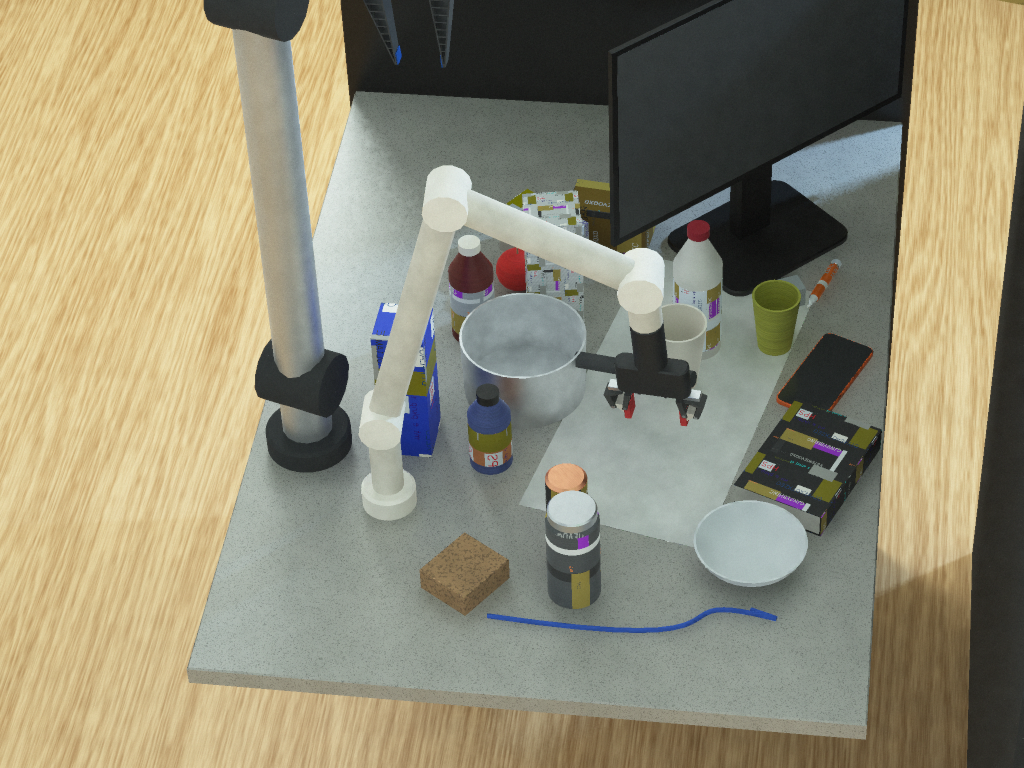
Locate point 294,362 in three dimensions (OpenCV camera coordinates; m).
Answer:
(-0.279, -0.028, 3.565)

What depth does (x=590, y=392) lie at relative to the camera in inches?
148.22

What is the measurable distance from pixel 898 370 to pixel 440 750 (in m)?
1.209

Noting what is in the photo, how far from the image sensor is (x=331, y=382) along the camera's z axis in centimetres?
360.1

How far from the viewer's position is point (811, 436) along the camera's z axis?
11.941ft

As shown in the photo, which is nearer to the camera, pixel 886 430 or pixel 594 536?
pixel 594 536

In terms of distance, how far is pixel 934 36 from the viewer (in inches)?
232.13

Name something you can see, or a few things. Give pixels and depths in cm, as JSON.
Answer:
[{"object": "pot", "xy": [530, 356], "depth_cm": 381.5}, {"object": "jar", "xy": [573, 550], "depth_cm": 340.0}]

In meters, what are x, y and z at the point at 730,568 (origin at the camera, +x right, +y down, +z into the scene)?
(0.276, 0.233, 3.516)

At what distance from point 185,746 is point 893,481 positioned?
1339 millimetres

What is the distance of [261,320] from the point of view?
5312mm

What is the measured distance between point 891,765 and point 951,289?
117.3cm

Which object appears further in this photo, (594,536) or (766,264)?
(766,264)

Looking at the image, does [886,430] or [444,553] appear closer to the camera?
[444,553]

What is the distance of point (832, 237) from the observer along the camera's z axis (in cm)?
396.7

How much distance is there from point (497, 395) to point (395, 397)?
0.175 metres

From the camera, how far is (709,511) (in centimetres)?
359.4

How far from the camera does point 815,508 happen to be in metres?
3.544
